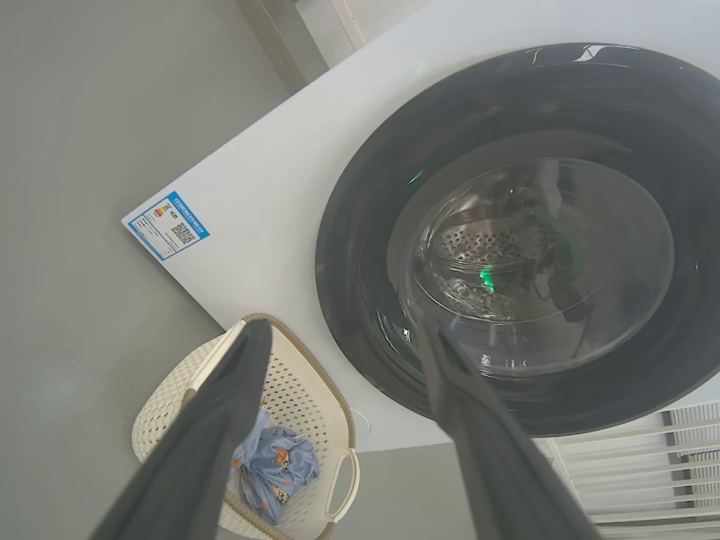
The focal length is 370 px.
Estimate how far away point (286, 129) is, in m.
0.36
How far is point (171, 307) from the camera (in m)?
0.53
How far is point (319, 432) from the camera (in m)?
0.58
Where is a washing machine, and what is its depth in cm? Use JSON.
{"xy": [536, 178], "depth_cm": 37.6}
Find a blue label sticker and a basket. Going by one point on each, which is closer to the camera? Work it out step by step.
Blue label sticker: at (169, 229), depth: about 46.0 cm
Basket: at (306, 406), depth: about 58.6 cm
Comparison: 46.0 < 58.6
Answer: blue label sticker
